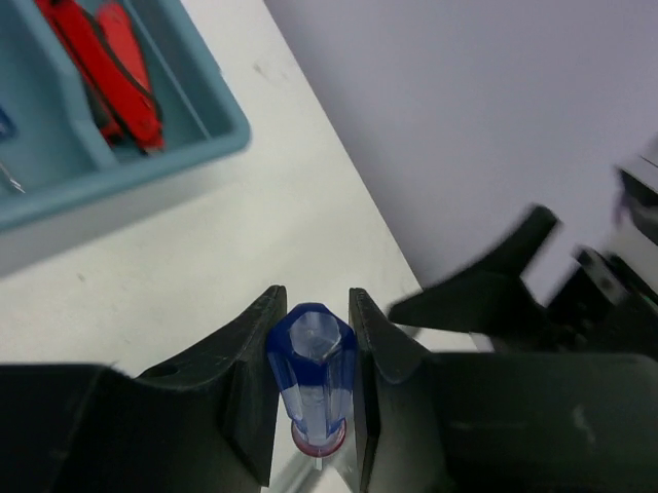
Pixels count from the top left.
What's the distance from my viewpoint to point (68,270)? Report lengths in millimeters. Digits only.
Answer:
336
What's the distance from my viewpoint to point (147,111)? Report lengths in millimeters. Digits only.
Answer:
383
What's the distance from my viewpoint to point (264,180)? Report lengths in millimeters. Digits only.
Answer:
534
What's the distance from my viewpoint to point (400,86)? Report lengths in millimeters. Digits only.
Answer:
638
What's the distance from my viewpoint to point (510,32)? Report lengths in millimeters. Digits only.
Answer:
536
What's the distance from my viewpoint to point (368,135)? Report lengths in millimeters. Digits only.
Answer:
696
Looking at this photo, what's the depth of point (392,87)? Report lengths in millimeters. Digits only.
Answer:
645
